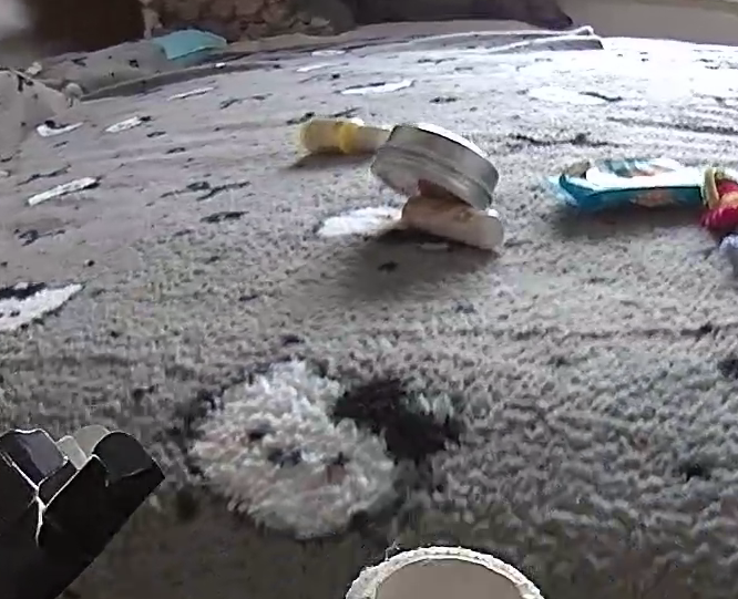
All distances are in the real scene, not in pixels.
Query: Measure the straight-line distance from pixel x=690, y=515 to pixel x=334, y=220.
Result: about 11.1 inches
Query: By how much does the camera's distance to pixel x=332, y=40 exceed its distance to pixel x=626, y=125?
Result: about 41.6 inches
Query: What distance is pixel x=690, y=515 from the camera at?
Result: about 6.6 inches
